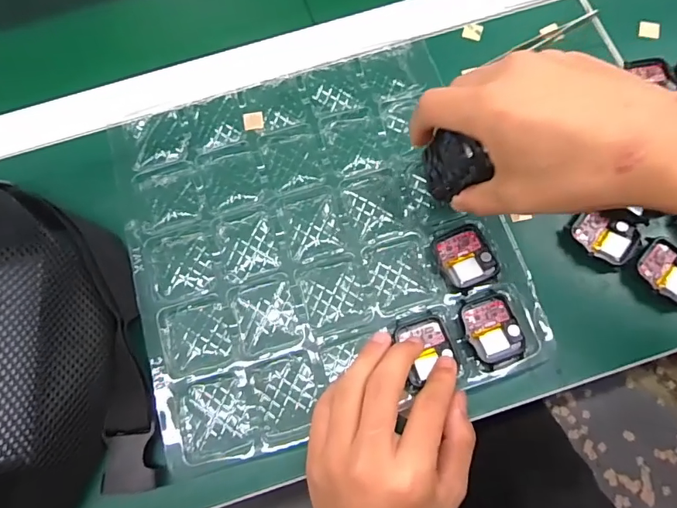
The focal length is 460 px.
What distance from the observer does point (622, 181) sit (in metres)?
0.212

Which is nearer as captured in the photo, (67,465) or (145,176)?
(67,465)

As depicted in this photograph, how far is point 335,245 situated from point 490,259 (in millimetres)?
110

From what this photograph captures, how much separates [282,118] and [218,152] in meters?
0.058

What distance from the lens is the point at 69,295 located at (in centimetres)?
29.7

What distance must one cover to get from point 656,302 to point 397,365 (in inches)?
7.59

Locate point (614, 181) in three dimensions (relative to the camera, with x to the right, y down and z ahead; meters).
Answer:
(0.130, -0.034, 0.214)

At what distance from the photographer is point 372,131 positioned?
0.362 metres

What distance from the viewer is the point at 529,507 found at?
1.452ft

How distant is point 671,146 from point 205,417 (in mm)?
300

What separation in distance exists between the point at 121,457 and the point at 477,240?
27.7cm

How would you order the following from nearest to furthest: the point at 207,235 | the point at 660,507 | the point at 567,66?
the point at 567,66
the point at 207,235
the point at 660,507

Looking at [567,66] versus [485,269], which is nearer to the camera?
[567,66]

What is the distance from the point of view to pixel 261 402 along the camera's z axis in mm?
308

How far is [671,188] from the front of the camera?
20.2 cm

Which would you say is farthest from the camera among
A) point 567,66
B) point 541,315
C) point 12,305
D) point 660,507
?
point 660,507

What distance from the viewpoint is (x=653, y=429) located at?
96.3cm

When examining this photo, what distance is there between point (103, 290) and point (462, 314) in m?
0.242

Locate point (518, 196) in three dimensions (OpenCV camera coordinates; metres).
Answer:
(0.098, -0.031, 0.248)

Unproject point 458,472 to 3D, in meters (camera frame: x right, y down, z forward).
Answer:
(0.072, 0.132, 0.275)

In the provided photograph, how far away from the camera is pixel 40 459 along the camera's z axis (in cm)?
26.1

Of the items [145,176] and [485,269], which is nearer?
[485,269]

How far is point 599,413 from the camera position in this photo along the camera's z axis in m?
0.961
